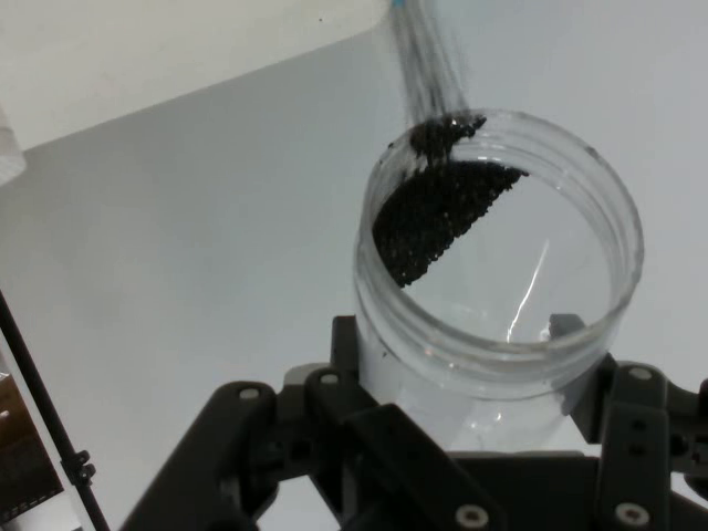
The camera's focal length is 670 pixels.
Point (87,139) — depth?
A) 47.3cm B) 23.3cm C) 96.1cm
C
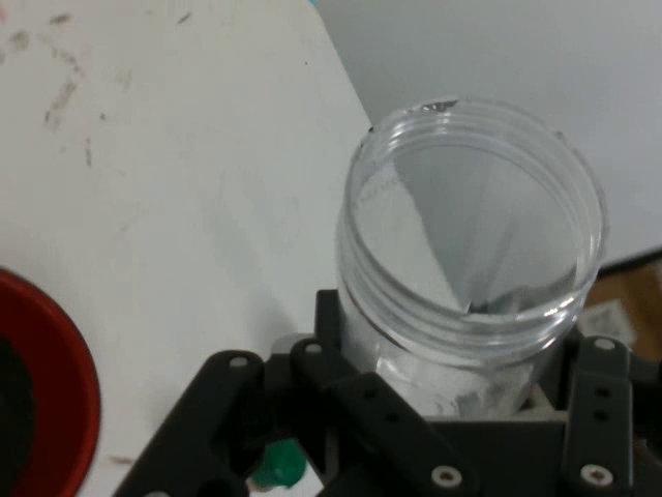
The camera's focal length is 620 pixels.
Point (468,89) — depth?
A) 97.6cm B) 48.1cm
A
